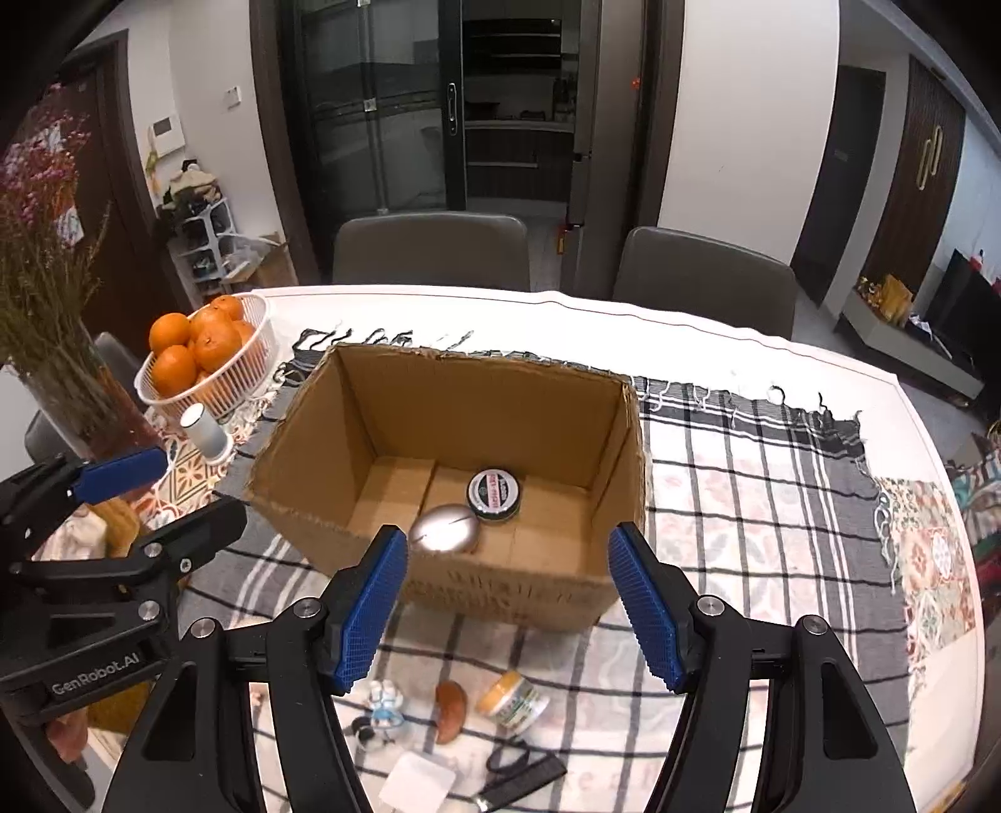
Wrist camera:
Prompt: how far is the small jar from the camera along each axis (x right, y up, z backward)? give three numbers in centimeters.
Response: (0.4, -18.4, -22.0)

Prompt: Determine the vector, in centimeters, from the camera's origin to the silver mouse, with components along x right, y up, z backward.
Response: (-5.0, -8.2, -31.3)

